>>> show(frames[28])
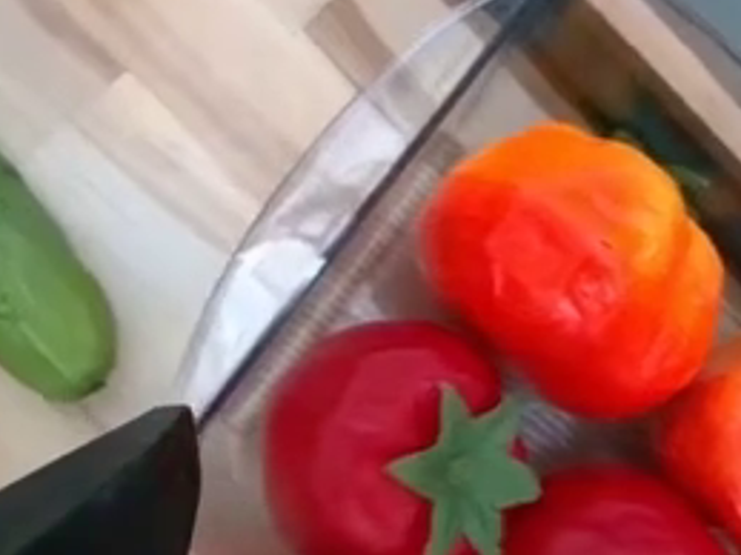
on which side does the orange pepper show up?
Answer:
right
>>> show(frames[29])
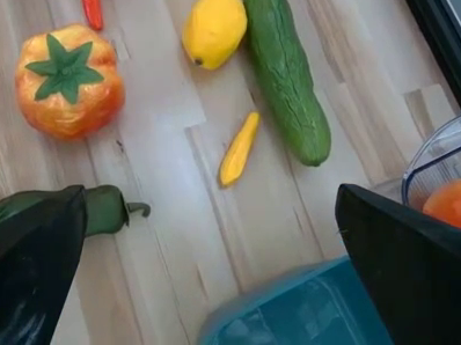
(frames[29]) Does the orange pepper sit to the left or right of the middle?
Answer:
left
